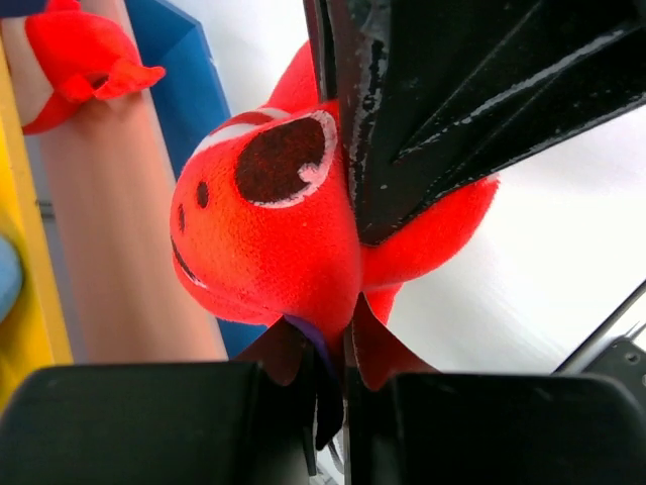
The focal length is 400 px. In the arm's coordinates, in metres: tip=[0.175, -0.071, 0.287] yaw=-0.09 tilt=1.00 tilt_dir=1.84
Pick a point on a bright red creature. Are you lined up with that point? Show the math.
Bright red creature: at (263, 223)
Going straight down, the gripper lands at: (330, 293)
Gap right in the image: about 0.017 m (as if seen from straight overhead; perspective puts the point's pixel left of the landing spot)
Gap up in the image: about 0.022 m
Image right, in the arm's axes = (cos(yaw), sin(yaw)) = (cos(-0.09), sin(-0.09)) = (0.996, -0.090)
Image up, in the arm's axes = (-sin(yaw), cos(yaw)) = (0.090, 0.996)
Move = gap right * image right + gap up * image up = 0.017 * (0.996, -0.090) + 0.022 * (0.090, 0.996) = (0.019, 0.020) m
Target = tip + move = (0.175, -0.071) + (0.019, 0.020) = (0.194, -0.051) m
Distance to move = sqrt(0.019^2 + 0.020^2) = 0.028 m
Lined up (within 0.02 m)? 0.028 >= 0.02, so no
